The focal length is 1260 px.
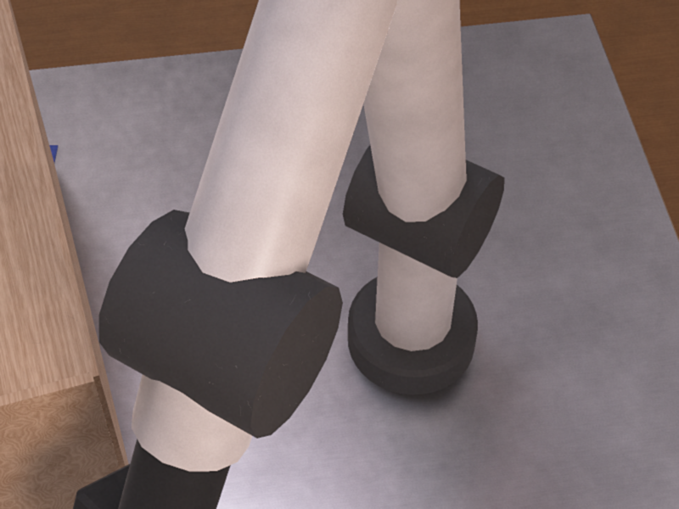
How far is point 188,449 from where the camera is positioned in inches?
23.95

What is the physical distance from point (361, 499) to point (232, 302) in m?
0.431

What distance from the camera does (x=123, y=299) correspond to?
578mm

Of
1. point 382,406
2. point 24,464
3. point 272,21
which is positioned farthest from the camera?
point 382,406

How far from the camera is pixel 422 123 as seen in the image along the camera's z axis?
29.20 inches

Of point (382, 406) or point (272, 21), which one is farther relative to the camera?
point (382, 406)

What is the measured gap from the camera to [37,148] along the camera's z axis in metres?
0.806

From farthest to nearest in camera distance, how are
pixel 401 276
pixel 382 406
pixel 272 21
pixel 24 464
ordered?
1. pixel 382 406
2. pixel 401 276
3. pixel 24 464
4. pixel 272 21

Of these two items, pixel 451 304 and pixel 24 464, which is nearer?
pixel 24 464

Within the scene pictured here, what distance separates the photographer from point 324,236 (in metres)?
1.106

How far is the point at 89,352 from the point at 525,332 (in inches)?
17.56

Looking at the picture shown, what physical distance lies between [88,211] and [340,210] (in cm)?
22.5

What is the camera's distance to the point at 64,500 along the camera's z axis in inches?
31.39

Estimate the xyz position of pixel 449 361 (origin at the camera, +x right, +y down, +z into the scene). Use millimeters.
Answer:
(86, 84, 989)

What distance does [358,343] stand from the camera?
100.0 cm

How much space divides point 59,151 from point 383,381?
389mm

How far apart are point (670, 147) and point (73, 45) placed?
0.996m

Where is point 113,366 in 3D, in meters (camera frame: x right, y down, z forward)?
(-0.185, 0.092, 1.025)

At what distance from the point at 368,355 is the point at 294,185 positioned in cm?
44.3

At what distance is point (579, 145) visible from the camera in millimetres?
1171

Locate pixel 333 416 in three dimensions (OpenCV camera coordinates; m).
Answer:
(-0.005, 0.129, 0.998)

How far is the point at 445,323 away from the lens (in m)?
0.982
